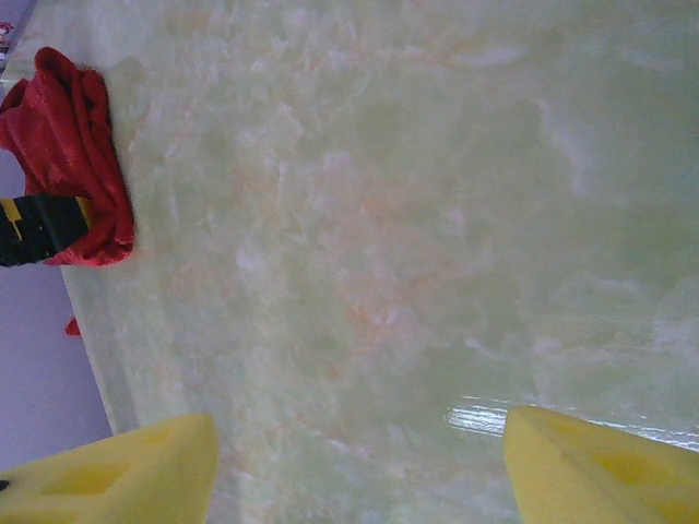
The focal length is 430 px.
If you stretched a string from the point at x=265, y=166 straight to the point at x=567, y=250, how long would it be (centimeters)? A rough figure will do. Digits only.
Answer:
19
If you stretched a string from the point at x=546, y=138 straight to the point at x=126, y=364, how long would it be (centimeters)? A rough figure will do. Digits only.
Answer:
56
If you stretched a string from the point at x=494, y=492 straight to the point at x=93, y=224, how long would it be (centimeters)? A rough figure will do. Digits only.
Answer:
43
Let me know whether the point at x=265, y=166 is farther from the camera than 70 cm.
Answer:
No
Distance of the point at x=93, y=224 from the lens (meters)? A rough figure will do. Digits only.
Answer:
0.43
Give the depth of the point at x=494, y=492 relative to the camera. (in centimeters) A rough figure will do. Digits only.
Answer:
22
